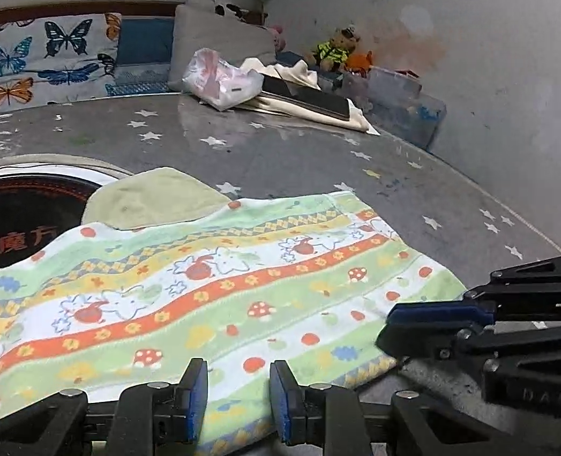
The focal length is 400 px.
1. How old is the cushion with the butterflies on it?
The photo can't show how old the butterfly cushion is.
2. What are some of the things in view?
patterned cloth, plastic bag, dark flat device, cushions, stuffed toys, clear bin, black gripper
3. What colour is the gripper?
black
4. Distance, the plain green cloth at (155,200) to the butterfly-print sofa at (22,62), in cm? Round it. Leave out the unit.
161
5. Tell me the distance from the viewpoint to the plain green cloth at (155,200). (in cm) Round it. Leave out the unit.
28
